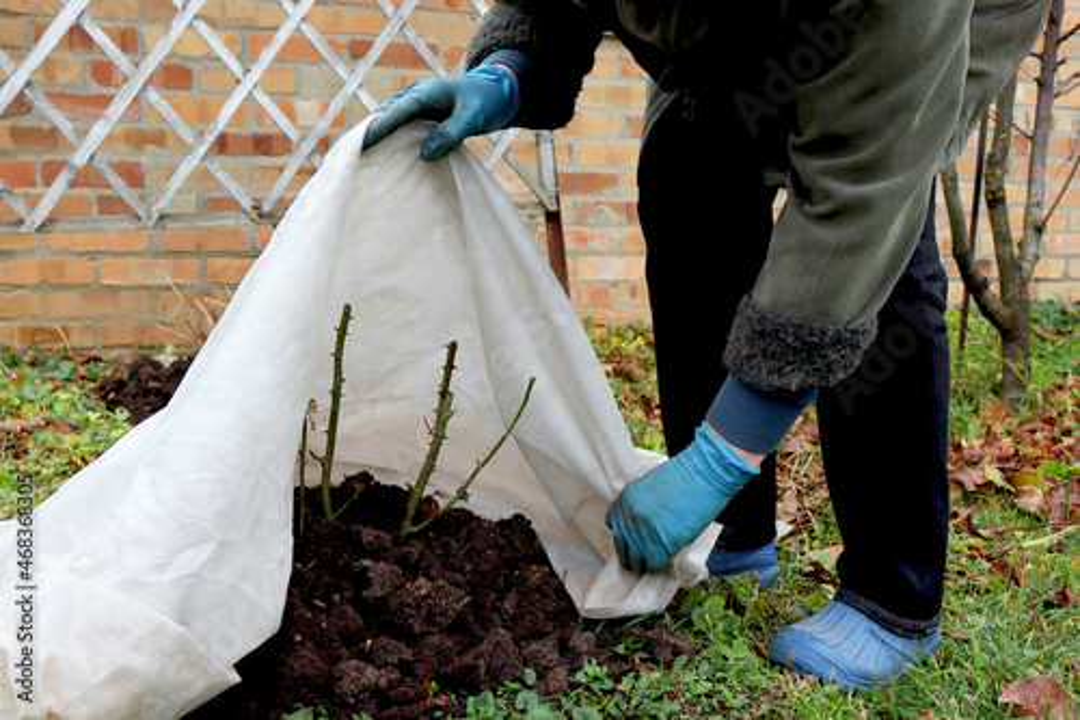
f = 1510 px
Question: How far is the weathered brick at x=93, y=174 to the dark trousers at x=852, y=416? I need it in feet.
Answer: 7.3 feet

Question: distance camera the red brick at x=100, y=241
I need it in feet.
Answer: 12.0 feet

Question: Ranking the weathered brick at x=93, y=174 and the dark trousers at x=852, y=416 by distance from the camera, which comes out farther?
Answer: The weathered brick

